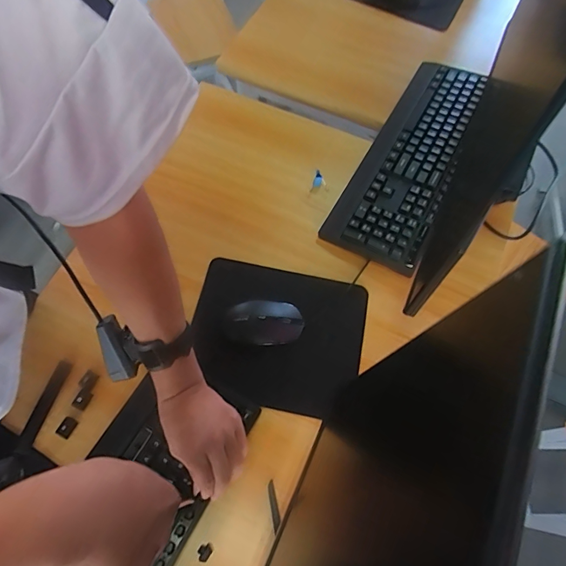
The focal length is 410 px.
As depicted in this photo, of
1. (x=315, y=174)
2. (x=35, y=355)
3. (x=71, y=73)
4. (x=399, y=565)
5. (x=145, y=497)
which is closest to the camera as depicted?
(x=71, y=73)

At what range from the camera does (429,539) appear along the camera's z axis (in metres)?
0.45

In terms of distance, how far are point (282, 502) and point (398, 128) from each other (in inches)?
23.56

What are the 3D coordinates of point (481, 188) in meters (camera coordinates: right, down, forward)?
(0.297, -0.142, 0.609)

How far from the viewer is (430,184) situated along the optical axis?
0.63 metres

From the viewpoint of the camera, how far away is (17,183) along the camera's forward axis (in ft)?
0.87

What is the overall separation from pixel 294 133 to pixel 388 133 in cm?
16.2

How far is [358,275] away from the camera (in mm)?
613

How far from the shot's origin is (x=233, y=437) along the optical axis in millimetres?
446

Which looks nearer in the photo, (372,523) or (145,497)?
(145,497)

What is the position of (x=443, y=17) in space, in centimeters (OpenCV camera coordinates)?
(32.4, -53.7, 82.3)

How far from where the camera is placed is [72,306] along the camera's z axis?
22.56 inches

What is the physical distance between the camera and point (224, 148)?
0.70 meters

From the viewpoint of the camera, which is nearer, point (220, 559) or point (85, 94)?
point (85, 94)

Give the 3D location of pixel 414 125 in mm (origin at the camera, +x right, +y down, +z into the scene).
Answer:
(224, -269, 696)

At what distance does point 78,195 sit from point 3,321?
23.5 cm

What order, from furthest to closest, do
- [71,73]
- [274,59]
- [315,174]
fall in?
[274,59]
[315,174]
[71,73]

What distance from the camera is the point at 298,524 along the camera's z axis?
0.48 m

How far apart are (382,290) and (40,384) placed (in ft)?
1.58

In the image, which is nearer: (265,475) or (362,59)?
(265,475)

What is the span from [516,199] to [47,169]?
0.66 metres

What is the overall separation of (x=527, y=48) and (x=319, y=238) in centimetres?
77.8

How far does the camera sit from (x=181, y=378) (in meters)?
0.46
